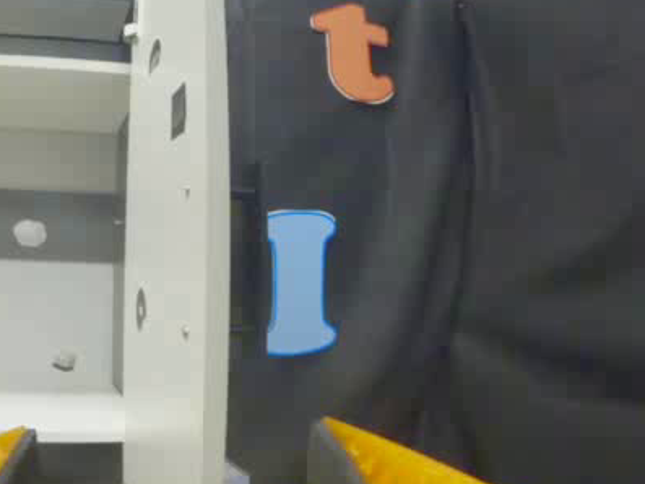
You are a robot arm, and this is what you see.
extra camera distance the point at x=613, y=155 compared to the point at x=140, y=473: 21.5 in
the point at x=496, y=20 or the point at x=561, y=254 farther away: the point at x=496, y=20
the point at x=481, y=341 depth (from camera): 45.7 in
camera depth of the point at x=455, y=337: 48.1 in
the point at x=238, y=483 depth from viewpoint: 22.9 in
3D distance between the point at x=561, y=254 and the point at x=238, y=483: 32.0 in
